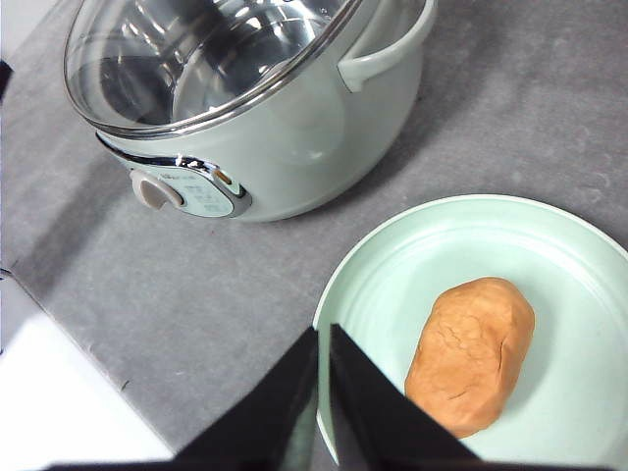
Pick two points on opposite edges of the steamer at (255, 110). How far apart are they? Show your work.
Real size ≈ 22.9 cm
Opposite edges: (77, 110), (410, 110)
Apparent size = 410 − 77 = 333 px
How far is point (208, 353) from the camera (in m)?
0.344
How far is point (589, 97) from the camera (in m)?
0.314
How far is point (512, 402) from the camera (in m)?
0.256
